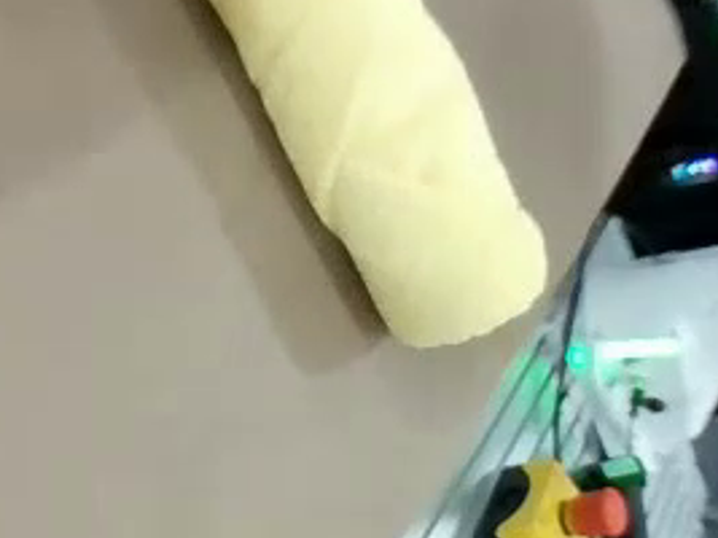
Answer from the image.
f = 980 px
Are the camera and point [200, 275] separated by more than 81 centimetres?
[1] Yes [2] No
2
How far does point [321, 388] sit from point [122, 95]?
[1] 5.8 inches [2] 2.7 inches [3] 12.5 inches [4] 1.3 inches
1
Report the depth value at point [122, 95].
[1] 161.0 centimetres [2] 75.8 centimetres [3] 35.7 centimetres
3
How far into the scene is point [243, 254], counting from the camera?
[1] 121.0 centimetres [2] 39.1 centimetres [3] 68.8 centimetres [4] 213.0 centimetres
2
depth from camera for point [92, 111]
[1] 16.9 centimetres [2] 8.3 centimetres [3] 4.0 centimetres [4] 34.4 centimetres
4
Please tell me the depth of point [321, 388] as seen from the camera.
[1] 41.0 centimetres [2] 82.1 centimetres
1
